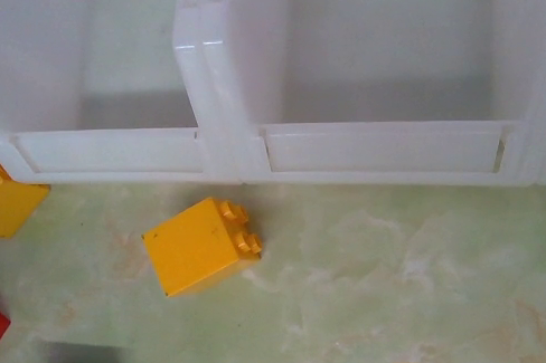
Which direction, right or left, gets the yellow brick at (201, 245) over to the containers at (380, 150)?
Right
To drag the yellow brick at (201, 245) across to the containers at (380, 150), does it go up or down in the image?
Up
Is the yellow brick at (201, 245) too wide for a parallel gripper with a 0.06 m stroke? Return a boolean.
False
